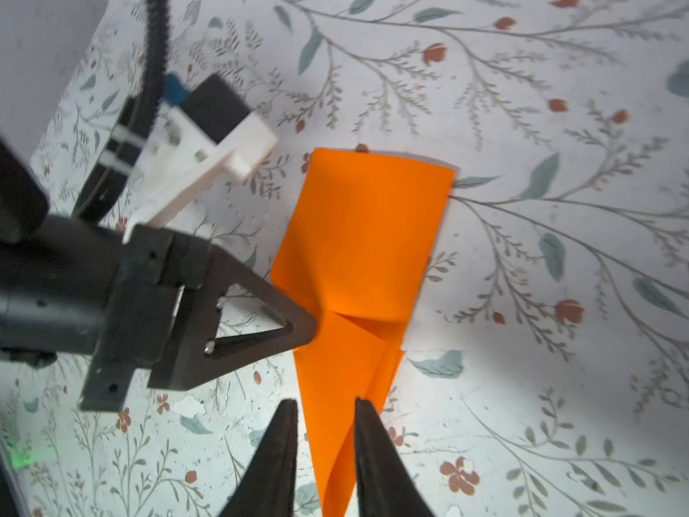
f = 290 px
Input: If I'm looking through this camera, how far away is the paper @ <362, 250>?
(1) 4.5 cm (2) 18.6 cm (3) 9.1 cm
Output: (2) 18.6 cm
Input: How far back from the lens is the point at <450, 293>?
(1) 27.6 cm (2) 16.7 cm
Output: (2) 16.7 cm
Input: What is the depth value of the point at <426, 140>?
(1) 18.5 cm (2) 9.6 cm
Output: (1) 18.5 cm
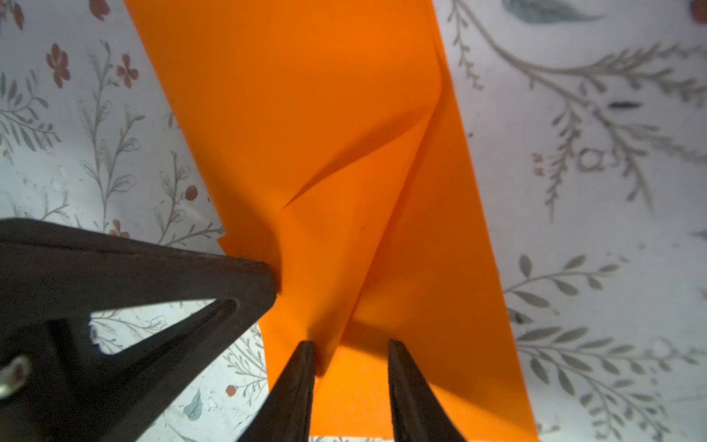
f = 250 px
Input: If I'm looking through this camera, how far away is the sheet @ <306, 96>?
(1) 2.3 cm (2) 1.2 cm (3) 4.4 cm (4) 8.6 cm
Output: (4) 8.6 cm
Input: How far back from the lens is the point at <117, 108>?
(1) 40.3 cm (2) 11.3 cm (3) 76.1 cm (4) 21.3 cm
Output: (2) 11.3 cm
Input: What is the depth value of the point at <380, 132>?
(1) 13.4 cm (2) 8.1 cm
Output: (2) 8.1 cm
